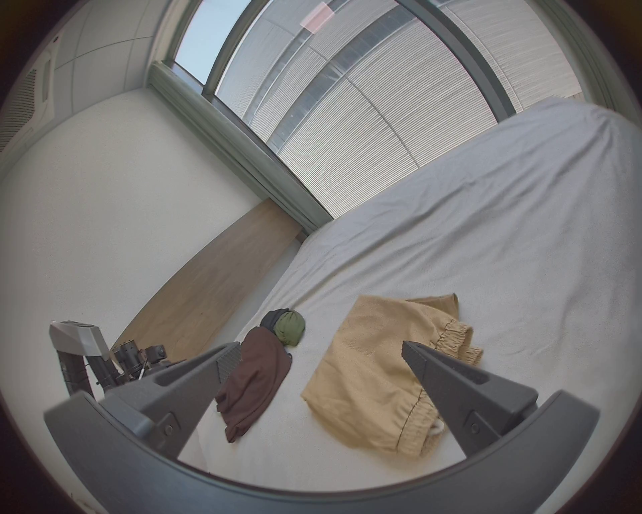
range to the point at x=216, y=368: 6.4 cm
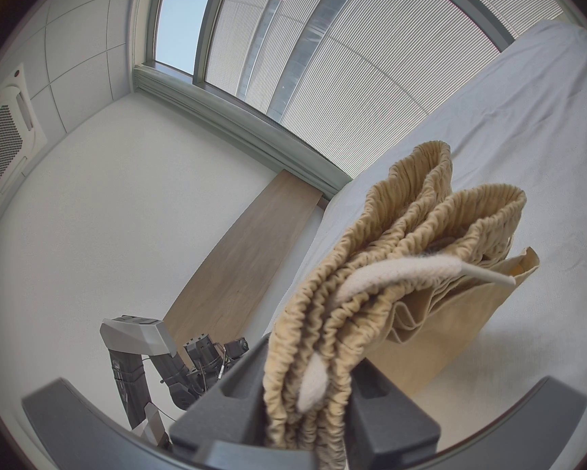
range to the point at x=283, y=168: 138.5 cm
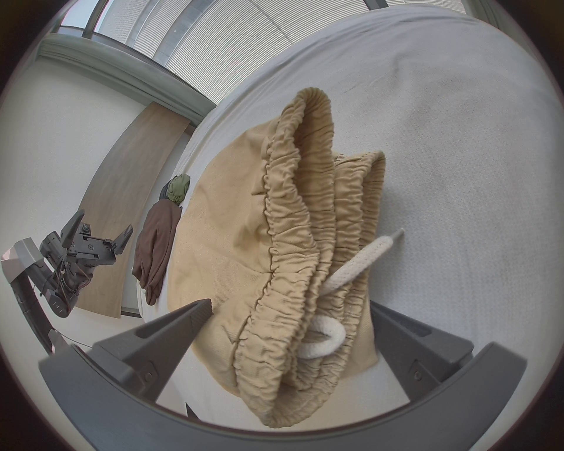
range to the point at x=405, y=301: 6.0 cm
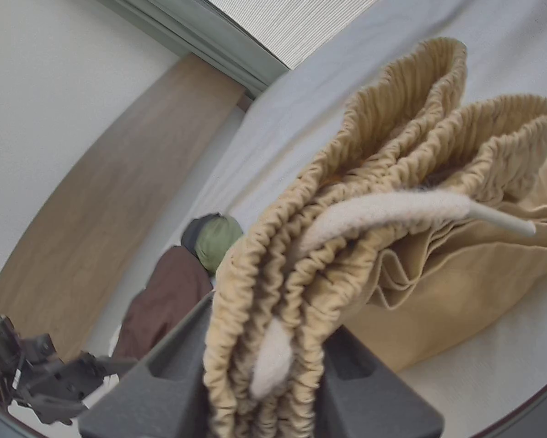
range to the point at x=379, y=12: 49.1 cm
